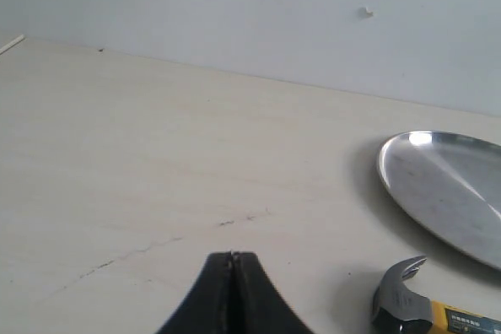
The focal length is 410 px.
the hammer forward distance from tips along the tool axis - 14.1 cm.
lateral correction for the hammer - 12.0 cm right.
